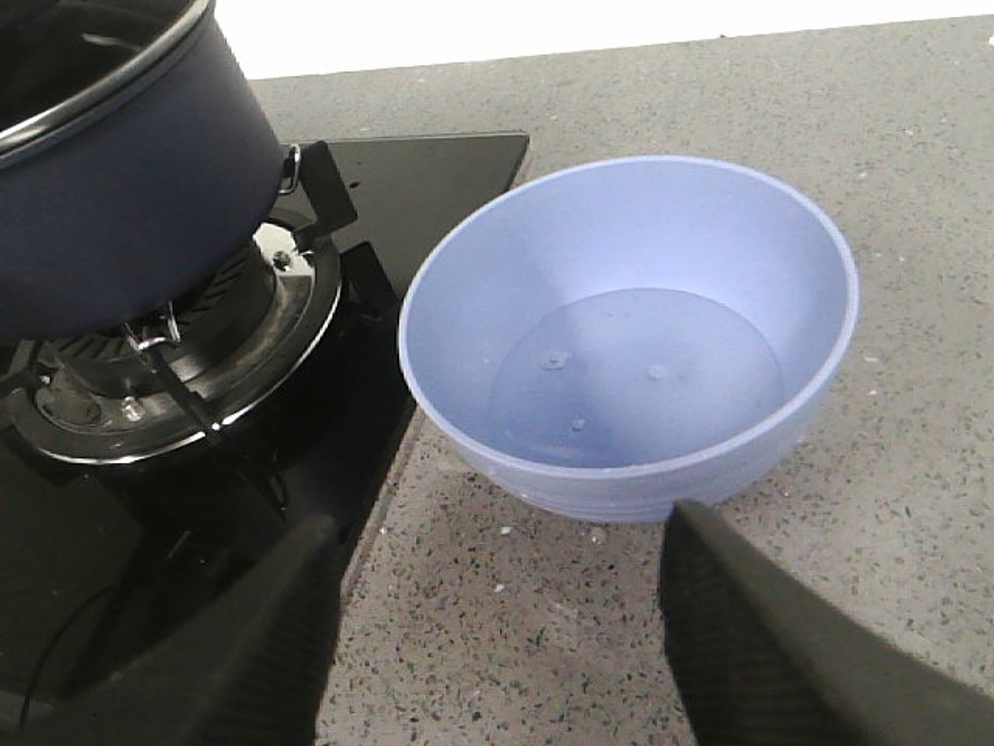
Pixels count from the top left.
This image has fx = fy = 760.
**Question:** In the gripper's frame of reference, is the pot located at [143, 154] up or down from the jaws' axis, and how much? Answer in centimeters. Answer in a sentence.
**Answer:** It's 4.2 cm up in the gripper's frame.

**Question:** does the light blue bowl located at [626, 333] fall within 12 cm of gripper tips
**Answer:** no

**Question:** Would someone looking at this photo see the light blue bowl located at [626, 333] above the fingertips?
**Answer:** Yes.

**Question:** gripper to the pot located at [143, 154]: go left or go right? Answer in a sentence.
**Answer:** I'm going with left.

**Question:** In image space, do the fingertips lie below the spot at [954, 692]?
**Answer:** No.

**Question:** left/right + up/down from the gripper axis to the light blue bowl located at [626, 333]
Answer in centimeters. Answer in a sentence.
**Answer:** It's 5.3 cm right and 3.0 cm down.

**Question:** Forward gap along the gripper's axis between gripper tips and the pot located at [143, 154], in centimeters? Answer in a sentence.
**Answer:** That'd be 19.1 cm.

